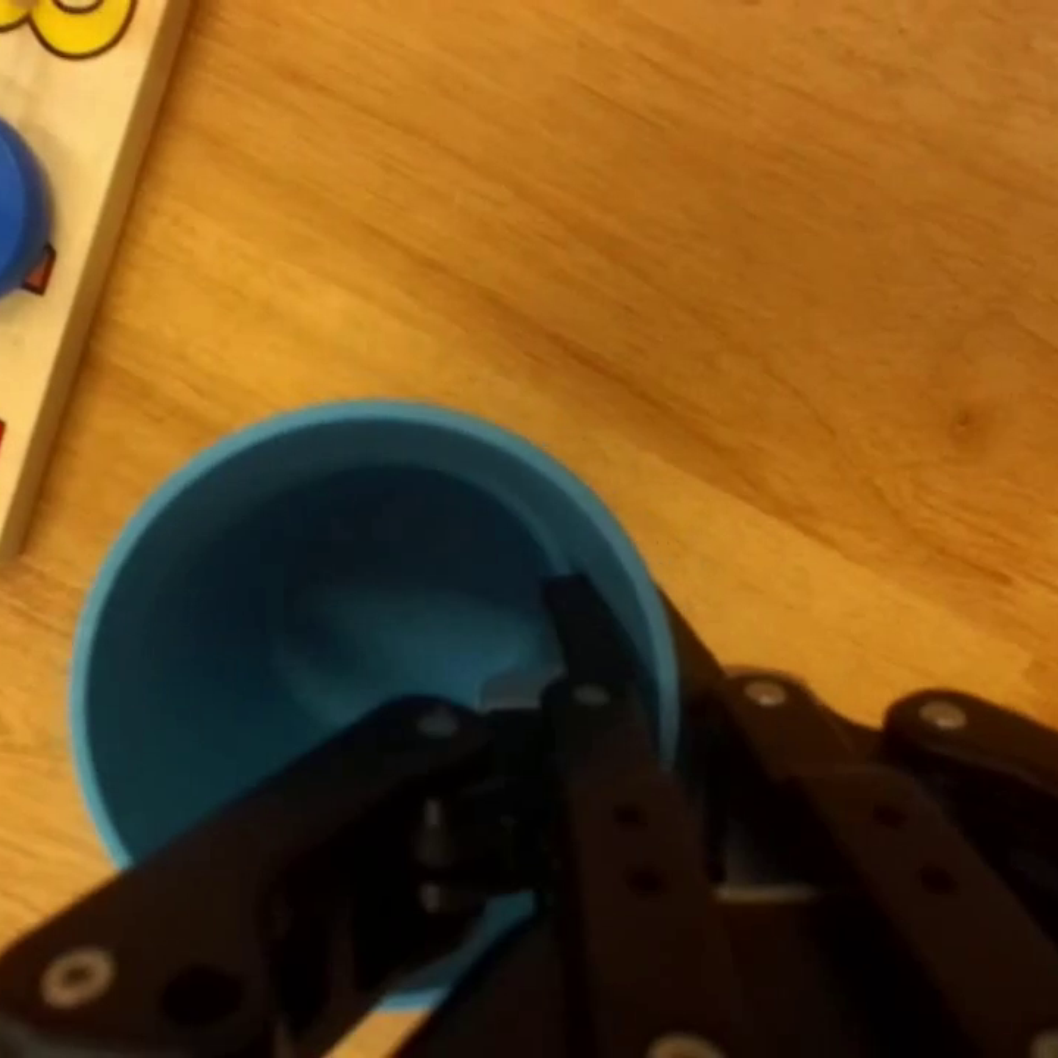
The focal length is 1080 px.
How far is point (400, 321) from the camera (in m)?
0.212
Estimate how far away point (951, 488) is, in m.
0.203
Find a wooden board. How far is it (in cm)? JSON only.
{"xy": [62, 68], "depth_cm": 20.5}
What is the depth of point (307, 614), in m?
0.203
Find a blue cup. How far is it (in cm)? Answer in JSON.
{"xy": [316, 585], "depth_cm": 20.2}
